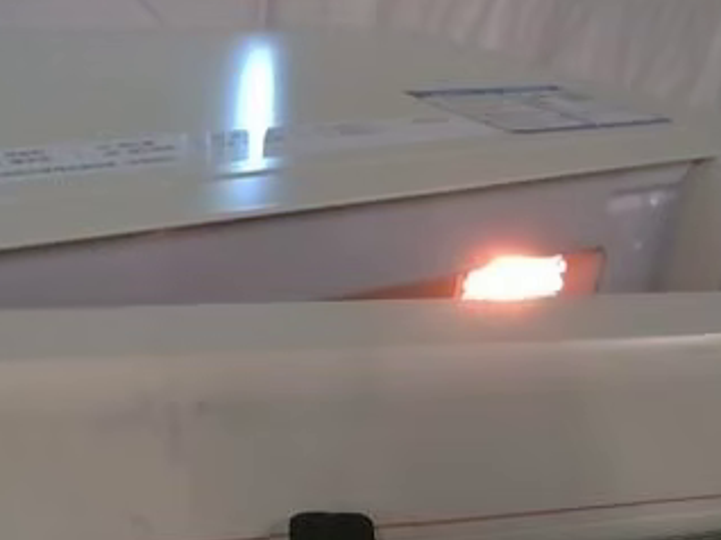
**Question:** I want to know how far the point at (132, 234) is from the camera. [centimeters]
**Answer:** 20.0 cm

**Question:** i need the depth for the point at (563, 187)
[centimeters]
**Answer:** 28.8 cm

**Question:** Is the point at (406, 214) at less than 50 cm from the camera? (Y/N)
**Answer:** Y

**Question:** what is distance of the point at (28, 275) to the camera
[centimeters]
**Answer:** 18.5 cm

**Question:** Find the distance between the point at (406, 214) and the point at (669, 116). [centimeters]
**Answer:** 18.2 cm

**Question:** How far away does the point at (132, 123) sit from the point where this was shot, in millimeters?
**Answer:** 280 mm

